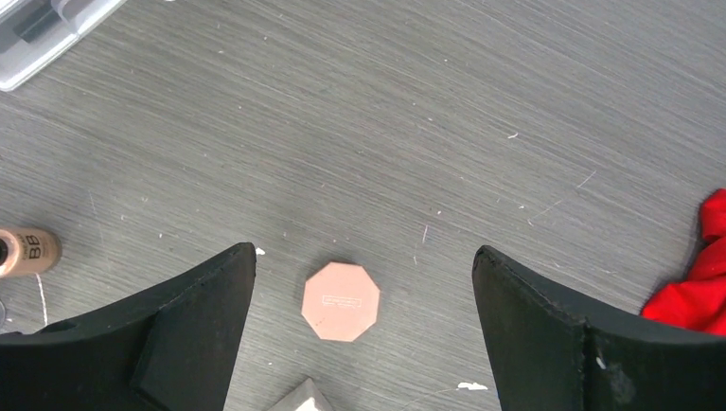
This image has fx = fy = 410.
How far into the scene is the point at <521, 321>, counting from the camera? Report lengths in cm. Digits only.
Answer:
10.2
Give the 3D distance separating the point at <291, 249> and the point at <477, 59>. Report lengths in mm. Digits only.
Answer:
266
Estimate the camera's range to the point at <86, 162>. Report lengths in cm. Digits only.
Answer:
34.7
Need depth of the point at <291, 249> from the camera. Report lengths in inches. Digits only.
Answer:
14.5
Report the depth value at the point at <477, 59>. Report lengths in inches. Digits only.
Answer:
16.3
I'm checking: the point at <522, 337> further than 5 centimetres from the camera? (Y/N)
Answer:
Y
